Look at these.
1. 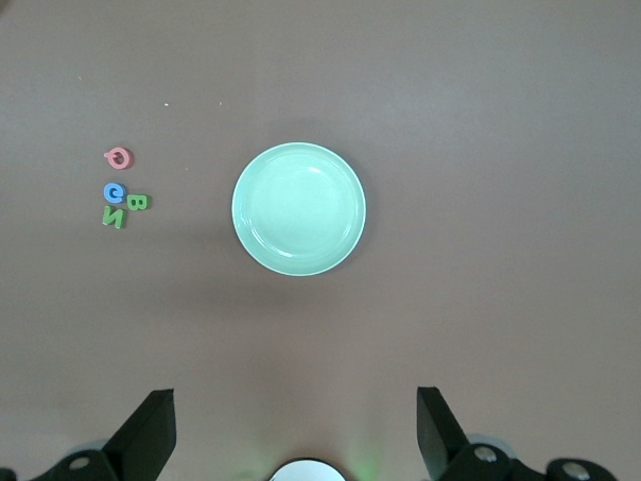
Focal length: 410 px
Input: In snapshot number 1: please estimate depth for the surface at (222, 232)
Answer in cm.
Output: 64.6
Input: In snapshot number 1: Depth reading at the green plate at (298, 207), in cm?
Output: 63.1
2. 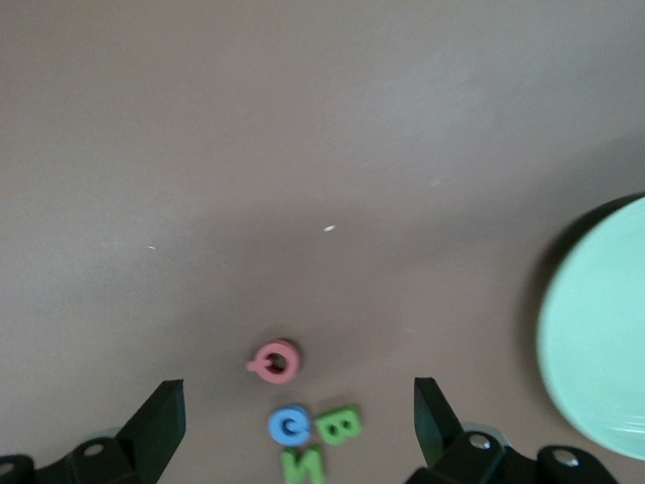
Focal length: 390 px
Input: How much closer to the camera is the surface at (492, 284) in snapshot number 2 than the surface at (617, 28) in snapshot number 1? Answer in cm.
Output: 28.1
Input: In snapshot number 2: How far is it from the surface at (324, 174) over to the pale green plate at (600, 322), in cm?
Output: 22.7
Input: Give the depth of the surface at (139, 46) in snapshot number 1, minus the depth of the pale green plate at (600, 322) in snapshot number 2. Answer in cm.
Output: 31.9
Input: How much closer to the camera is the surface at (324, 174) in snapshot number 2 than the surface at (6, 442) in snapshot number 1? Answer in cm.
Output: 46.1
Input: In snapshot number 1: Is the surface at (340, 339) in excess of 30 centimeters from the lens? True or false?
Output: True
